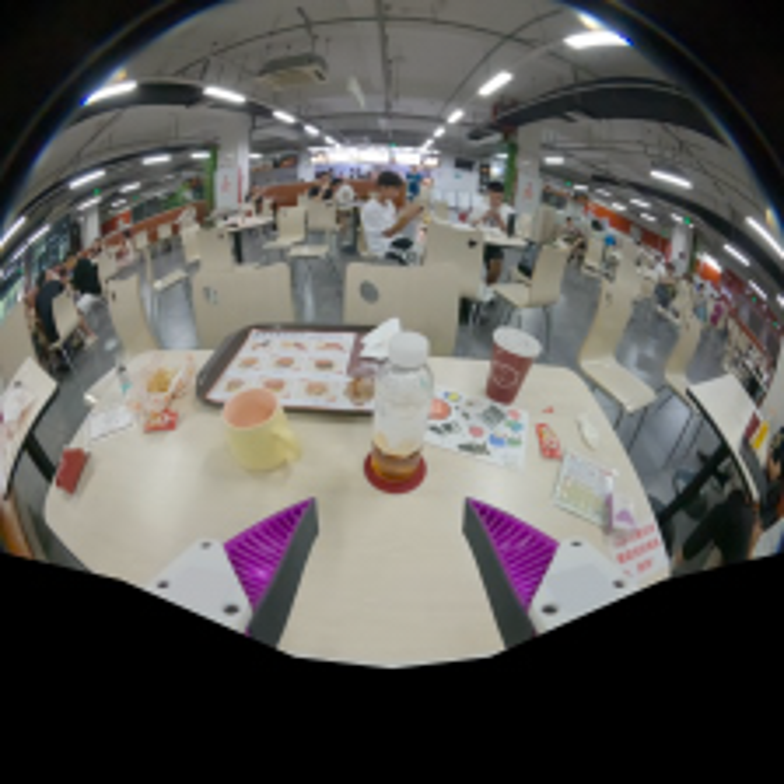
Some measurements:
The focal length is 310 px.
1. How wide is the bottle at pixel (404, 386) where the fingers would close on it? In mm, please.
58
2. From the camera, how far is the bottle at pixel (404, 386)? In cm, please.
31.3
